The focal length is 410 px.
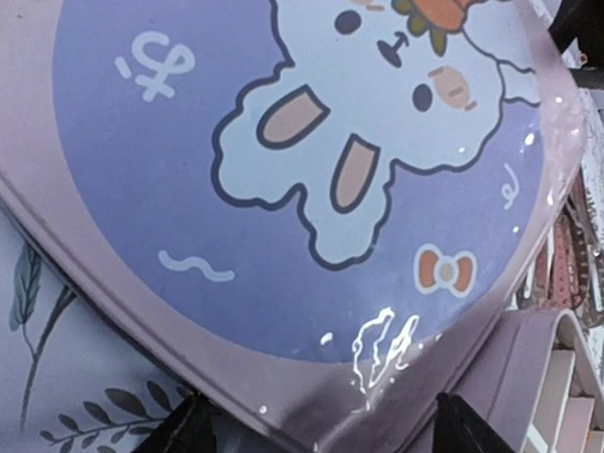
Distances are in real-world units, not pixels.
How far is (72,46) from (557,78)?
0.171m

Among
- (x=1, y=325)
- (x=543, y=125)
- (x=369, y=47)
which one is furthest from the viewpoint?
(x=543, y=125)

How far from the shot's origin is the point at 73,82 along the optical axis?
0.261 ft

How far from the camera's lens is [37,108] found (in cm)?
7.5

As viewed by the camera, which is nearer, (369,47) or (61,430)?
(61,430)

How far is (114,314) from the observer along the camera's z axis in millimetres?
82

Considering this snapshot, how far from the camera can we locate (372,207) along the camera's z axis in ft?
0.369

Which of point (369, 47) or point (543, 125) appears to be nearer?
point (369, 47)

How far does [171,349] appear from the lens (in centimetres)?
8.7

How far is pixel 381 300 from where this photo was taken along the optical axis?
113 mm

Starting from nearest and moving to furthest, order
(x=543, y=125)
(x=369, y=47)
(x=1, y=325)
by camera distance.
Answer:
(x=1, y=325)
(x=369, y=47)
(x=543, y=125)

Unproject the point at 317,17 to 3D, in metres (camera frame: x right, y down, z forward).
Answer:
(0.004, -0.057, 0.101)

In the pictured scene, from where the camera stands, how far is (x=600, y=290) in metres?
0.331

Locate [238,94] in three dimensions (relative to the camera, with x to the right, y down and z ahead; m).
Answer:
(-0.016, -0.033, 0.097)

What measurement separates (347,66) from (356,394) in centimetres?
9.1

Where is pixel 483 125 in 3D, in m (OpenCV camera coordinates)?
(0.059, -0.033, 0.122)

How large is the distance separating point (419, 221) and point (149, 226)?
0.248 feet

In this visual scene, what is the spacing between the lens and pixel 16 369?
0.244 ft

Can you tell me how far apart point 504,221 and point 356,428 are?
84 millimetres

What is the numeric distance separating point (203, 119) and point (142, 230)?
0.097 ft

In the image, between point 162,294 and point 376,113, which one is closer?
point 162,294

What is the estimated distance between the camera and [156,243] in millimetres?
87

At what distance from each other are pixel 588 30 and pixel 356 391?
0.656 feet
